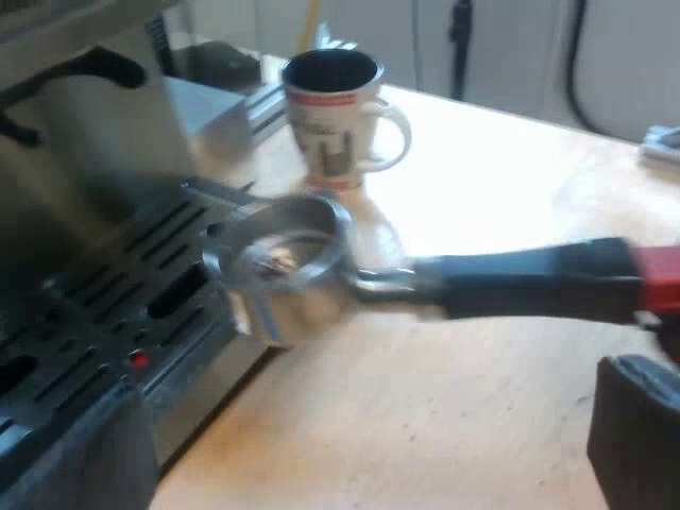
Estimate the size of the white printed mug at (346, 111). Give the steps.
Physical span ≈ 10.6 cm
Opposite edges: (328, 49), (364, 172)
Span in the image = √((364 - 328)² + (172 - 49)²) = 128 px
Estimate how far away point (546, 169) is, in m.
0.579
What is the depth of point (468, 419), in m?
0.381
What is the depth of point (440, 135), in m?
0.628
